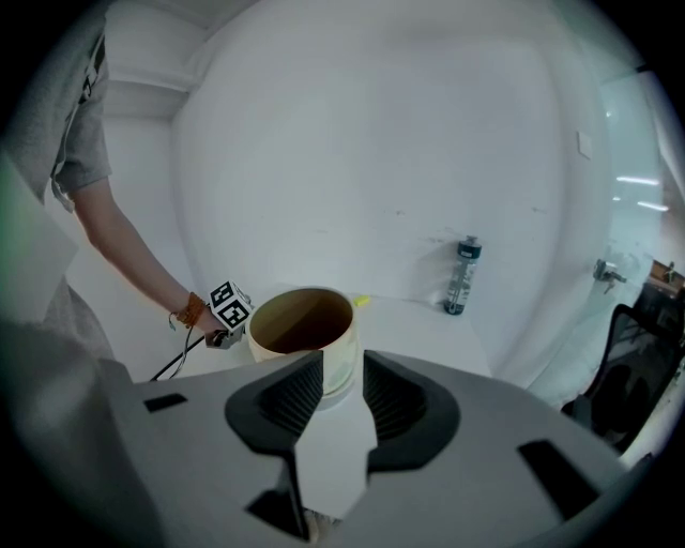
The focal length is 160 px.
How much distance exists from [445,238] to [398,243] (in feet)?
0.498

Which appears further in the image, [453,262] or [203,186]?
[203,186]

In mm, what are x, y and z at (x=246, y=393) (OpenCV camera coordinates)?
(-35, 45, 46)

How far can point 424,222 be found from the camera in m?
0.455

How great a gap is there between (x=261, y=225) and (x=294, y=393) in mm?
721

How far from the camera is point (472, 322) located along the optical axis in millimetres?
519

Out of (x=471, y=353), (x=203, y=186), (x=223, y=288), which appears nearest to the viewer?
(x=223, y=288)

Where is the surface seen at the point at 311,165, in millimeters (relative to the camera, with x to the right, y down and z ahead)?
(-106, -363, 487)

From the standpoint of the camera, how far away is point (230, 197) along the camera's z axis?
64.7cm

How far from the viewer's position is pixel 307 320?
13.99 inches

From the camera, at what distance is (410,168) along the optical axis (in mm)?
407

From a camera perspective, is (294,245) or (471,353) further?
(294,245)

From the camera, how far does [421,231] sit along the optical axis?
1.542 feet

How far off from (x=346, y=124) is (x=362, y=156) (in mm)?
122

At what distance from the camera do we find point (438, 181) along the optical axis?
39.6 cm

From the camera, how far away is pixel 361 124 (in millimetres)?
391

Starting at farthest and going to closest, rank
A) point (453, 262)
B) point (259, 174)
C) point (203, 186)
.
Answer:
point (203, 186) > point (259, 174) > point (453, 262)

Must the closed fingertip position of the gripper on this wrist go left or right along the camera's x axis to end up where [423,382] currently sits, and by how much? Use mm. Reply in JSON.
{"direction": "right", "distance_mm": 45}

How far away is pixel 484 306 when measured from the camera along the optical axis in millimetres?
483

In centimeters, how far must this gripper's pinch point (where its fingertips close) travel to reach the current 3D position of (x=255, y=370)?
5.5

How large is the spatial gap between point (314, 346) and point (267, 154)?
691 millimetres

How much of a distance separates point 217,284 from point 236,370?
123.3cm

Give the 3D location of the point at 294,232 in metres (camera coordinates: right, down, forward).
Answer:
(-0.190, -0.154, 0.612)

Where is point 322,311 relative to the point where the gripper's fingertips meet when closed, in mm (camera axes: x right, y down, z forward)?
(-38, 35, 238)

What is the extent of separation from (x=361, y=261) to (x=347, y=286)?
121 mm

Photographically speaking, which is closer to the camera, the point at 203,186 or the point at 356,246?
the point at 356,246

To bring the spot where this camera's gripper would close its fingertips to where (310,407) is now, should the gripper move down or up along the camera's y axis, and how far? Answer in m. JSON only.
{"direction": "down", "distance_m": 0.030}
